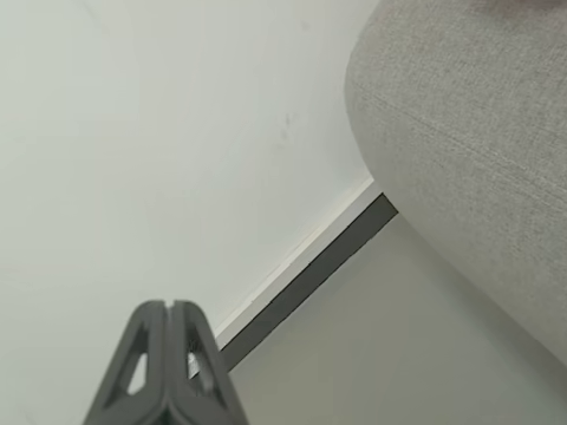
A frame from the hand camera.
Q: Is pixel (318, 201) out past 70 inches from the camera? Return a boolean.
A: false
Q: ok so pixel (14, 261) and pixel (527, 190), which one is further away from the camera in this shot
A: pixel (14, 261)
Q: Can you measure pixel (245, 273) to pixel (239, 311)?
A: approximately 2.5 inches
